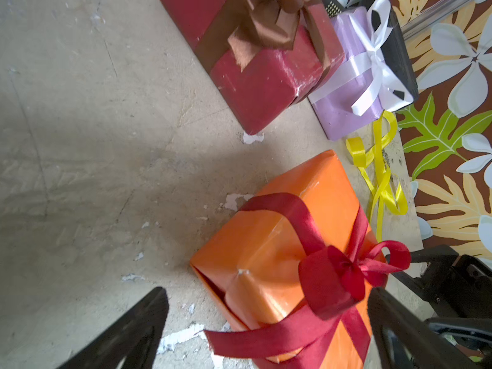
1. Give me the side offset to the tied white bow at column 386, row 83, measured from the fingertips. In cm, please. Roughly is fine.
right by 16 cm
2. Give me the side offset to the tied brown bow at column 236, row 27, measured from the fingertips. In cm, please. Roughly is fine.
left by 3 cm
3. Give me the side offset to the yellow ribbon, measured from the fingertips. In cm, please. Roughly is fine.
right by 23 cm
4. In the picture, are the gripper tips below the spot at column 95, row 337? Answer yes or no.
no
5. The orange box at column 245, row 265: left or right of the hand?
left
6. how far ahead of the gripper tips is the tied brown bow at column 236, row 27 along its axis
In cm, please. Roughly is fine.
13 cm
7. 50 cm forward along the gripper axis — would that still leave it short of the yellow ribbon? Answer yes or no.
no
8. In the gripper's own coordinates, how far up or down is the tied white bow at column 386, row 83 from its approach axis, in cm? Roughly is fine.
up by 7 cm
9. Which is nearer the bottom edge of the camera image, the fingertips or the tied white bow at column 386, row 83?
the fingertips
